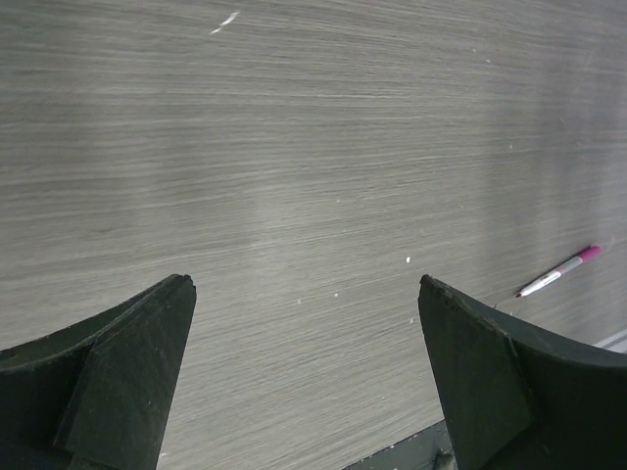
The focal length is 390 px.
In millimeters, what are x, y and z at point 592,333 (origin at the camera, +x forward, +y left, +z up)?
(556, -406, -141)

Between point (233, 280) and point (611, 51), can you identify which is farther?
point (611, 51)

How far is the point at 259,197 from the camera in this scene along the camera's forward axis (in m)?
0.27

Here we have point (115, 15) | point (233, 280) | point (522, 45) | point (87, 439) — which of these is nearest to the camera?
point (87, 439)

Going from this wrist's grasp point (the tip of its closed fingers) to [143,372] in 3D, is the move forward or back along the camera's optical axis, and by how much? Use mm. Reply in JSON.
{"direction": "back", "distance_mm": 47}

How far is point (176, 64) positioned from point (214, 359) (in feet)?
0.66

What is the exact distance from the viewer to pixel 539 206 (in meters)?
0.44

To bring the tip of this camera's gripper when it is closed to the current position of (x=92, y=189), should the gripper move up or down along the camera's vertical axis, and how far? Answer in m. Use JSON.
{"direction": "up", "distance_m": 0.046}

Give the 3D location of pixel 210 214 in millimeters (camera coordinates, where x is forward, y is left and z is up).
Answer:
(259, 70, 15)

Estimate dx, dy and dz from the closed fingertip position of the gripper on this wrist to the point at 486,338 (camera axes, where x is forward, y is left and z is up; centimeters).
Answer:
(-5.4, -4.6, -0.7)

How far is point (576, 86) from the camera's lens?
440 millimetres

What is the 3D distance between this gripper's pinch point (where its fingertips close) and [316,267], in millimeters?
158

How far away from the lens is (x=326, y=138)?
293 mm

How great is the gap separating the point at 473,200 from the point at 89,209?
33.3 cm

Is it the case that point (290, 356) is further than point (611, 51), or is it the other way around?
point (611, 51)

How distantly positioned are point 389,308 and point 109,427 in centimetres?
29.1

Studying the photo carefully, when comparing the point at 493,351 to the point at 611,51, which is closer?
the point at 493,351

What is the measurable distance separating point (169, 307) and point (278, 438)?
0.24m

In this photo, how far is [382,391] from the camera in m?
0.36

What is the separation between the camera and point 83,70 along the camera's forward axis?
0.696 ft

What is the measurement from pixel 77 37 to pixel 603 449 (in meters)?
0.27

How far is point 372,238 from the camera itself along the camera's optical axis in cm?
33.0

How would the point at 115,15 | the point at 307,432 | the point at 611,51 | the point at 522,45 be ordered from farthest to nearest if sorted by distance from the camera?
the point at 611,51, the point at 522,45, the point at 307,432, the point at 115,15

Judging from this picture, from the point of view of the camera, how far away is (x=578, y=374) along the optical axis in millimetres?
63

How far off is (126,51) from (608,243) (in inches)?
24.51

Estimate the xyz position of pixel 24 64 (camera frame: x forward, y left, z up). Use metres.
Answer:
(0.199, 0.152, 0.091)

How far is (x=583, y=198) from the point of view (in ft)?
1.59
